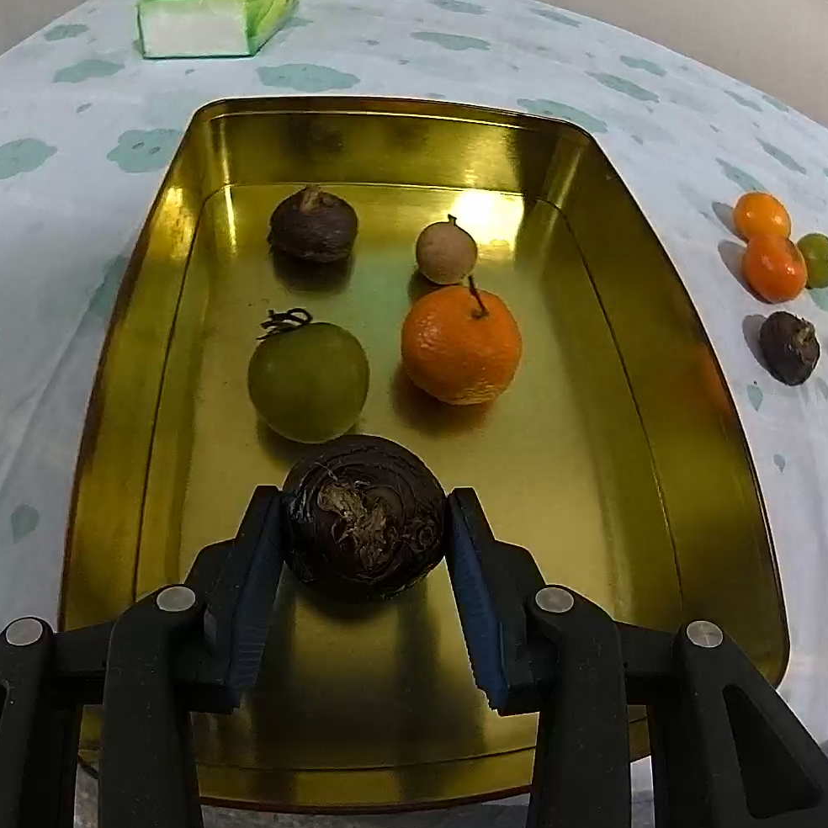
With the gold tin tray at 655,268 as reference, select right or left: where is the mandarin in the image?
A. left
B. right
A

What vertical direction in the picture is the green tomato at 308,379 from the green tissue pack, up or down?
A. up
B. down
B

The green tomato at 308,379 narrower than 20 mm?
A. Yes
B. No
B

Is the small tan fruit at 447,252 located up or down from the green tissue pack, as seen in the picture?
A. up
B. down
B

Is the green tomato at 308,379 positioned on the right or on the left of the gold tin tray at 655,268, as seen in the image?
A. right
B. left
B

